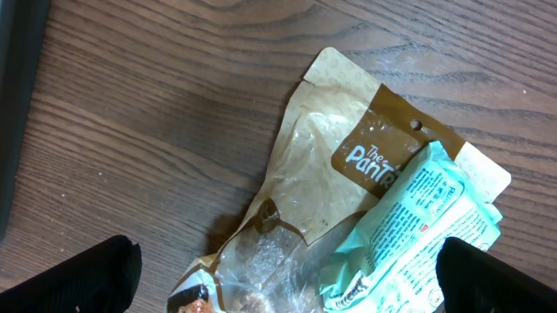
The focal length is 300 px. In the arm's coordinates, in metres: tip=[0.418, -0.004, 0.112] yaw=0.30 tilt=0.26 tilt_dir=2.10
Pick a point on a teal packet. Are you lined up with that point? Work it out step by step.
Teal packet: at (378, 275)
Spot straight below the gripper: (285, 173)
Error right in the image ≈ 0.055 m
Error up in the image ≈ -0.055 m
Image right, in the arm's axes = (cos(yaw), sin(yaw)) = (cos(0.30), sin(0.30)) = (0.955, 0.296)
Image up, in the arm's axes = (-sin(yaw), cos(yaw)) = (-0.296, 0.955)
Move = error right × image right + error up × image up = 0.055 × (0.955, 0.296) + (-0.055) × (-0.296, 0.955) = (0.069, -0.036) m
Target = tip + move = (0.418, -0.004) + (0.069, -0.036) = (0.487, -0.040) m
Distance to move = √(0.069² + (-0.036)²) = 0.078 m
Lined up (within 0.02 m)? 0.078 ≥ 0.02, so no
